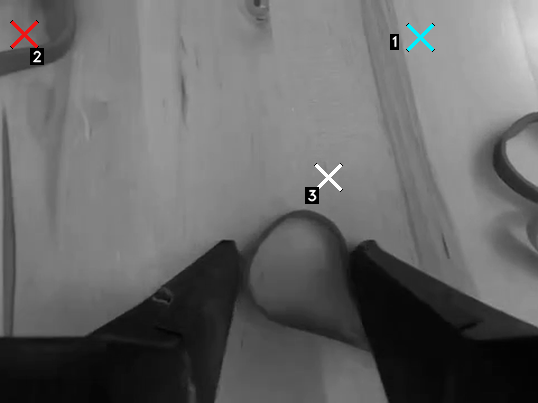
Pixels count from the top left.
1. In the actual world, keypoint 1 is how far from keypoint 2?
4.3 inches
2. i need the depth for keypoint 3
3.8 inches
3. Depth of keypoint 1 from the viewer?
4.1 inches
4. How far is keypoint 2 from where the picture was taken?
3.8 inches
